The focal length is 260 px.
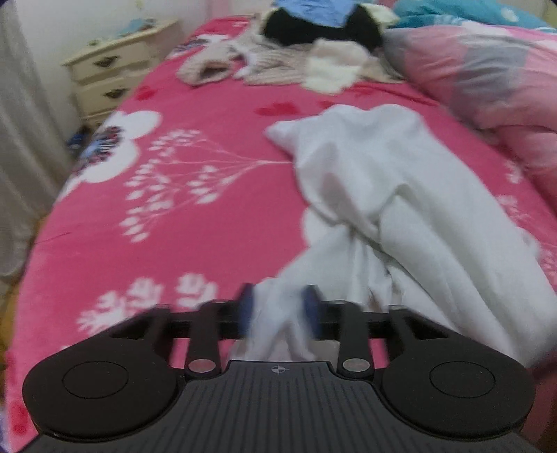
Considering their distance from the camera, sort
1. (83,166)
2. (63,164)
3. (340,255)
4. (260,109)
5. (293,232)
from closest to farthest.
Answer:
(340,255) → (293,232) → (83,166) → (260,109) → (63,164)

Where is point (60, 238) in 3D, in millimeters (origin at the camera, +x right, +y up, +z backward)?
(-287, -11, -247)

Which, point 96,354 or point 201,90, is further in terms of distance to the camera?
point 201,90

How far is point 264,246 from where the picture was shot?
26.6 cm

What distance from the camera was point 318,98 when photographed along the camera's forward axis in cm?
46.8

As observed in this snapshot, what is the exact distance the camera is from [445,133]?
42.8cm

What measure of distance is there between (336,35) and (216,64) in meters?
0.280

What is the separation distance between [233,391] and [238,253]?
0.209 meters

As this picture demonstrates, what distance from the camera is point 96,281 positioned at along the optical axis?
0.224m

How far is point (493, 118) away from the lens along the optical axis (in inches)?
14.40

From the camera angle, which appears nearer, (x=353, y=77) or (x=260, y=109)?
(x=260, y=109)

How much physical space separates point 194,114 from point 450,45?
21.88 inches

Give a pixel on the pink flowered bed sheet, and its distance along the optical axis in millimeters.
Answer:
[195,115], 404 millimeters

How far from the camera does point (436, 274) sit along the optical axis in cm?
19.5

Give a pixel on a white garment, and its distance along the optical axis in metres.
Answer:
(400, 195), 0.244 metres

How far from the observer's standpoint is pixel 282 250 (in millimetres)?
265

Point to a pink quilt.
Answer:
(487, 77)

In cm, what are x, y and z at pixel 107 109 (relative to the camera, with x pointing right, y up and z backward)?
(-89.9, 61.8, -101.6)

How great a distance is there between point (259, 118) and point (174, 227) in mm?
242

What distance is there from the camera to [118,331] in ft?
0.248
